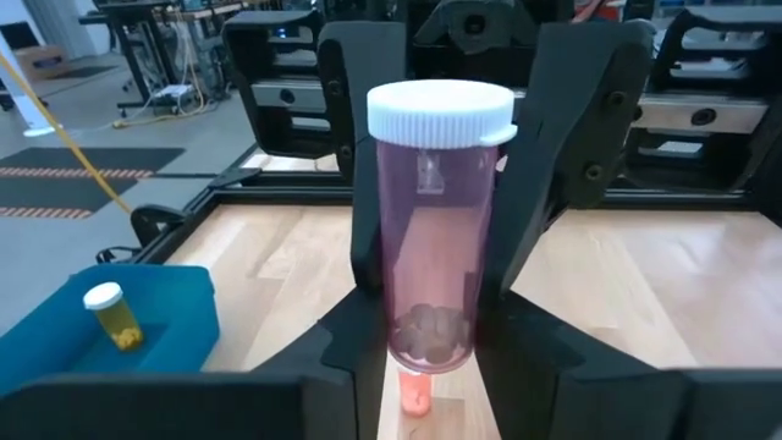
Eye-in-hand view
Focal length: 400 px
- Based on the hand-eye camera, up or down to aim at the small bottle @ (104,301)?
= down
- sideways move needed to align with the small bottle @ (104,301) (centimetres)? Count right as positive.
= -24.9
